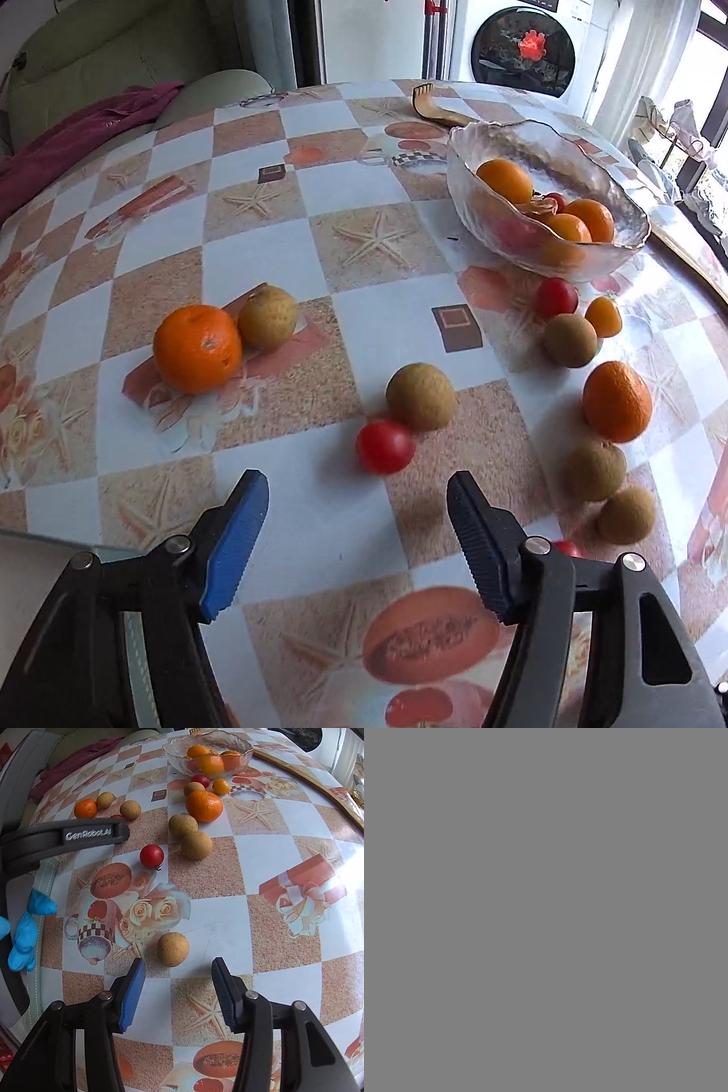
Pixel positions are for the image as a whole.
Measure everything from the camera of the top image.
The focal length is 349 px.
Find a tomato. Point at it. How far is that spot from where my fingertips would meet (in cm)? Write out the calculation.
Where the fingertips would meet: at (355, 476), depth ≈ 13.1 cm
Tomato: at (386, 445), depth ≈ 11.7 cm
Ahead = object depth - fingertip depth = 11.7 - 13.1 = -1.4 cm
Right of the fingertips ≈ 1.0 cm
Down from the fingertips ≈ -1.4 cm
Total distance = √(ahead² + right² + down²) = √((-1.4)² + 1.0² + (-1.4)²) = 2.2 cm
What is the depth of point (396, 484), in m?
0.129
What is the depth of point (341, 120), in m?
0.249
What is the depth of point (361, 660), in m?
0.100
